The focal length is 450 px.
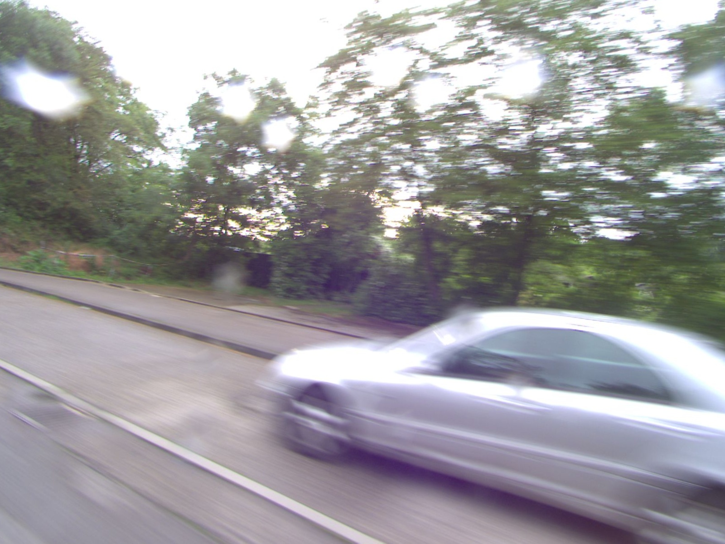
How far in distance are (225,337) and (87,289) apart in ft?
23.7

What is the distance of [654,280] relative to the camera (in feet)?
43.7

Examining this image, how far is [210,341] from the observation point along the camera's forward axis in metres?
7.80

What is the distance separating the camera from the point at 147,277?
21.3m

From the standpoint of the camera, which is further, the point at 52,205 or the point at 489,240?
the point at 52,205

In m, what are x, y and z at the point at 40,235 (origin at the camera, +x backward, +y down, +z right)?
(-20.21, -1.54, -14.42)

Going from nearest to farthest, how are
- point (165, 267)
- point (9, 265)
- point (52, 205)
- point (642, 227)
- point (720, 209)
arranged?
point (642, 227)
point (720, 209)
point (9, 265)
point (52, 205)
point (165, 267)

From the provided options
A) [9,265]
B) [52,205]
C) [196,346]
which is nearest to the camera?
[196,346]

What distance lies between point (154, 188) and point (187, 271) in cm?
575

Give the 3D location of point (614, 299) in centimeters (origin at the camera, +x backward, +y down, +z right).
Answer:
(-1460, 89, 828)

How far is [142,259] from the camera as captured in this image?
76.1 ft

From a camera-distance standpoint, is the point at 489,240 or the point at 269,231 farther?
the point at 269,231

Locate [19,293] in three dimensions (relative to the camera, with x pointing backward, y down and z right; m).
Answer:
(-11.37, 0.53, -8.64)

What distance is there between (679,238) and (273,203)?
1602 cm

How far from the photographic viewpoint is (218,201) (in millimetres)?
21777

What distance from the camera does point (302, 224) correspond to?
857 inches

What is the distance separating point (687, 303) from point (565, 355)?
12.0m

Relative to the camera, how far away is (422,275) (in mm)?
17100

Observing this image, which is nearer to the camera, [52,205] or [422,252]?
[422,252]

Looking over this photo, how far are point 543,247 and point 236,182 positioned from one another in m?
16.7

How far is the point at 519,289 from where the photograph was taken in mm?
14870

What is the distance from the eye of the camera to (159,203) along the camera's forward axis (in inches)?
852

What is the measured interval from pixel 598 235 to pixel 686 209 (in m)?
2.31
